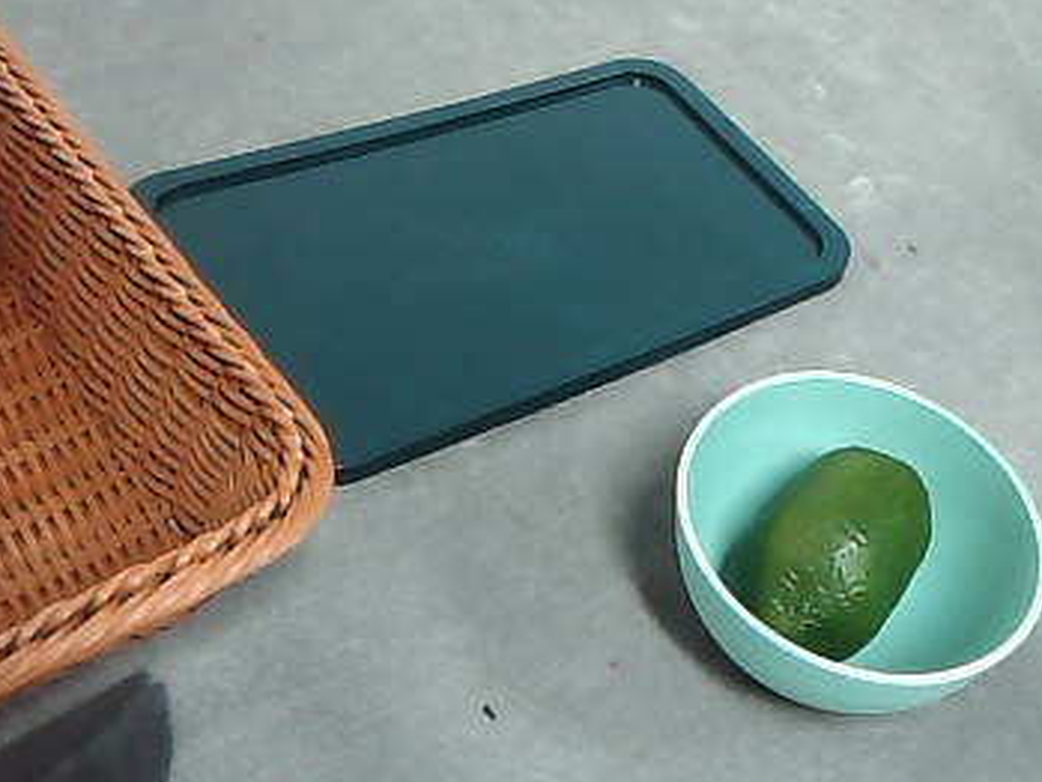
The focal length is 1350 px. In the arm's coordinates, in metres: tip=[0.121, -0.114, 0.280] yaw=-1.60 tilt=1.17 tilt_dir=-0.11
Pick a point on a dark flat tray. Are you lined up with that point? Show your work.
Dark flat tray: pixel (491, 258)
Spot straight below the gripper: below the image
Offset right in the image ≈ -0.034 m
Offset up in the image ≈ 0.360 m
Image right, in the arm's axes = (cos(yaw), sin(yaw)) = (cos(-1.60), sin(-1.60)) = (-0.029, -1.000)
Image up, in the arm's axes = (-sin(yaw), cos(yaw)) = (1.000, -0.029)
Move = offset right × image right + offset up × image up = -0.034 × (-0.029, -1.000) + 0.360 × (1.000, -0.029) = (0.361, 0.024) m
Target = tip + move = (0.121, -0.114) + (0.361, 0.024) = (0.482, -0.090) m
Length of the move = √(0.361² + 0.024²) = 0.362 m
Lined up (within 0.02 m)? 0.362 ≥ 0.02, so no
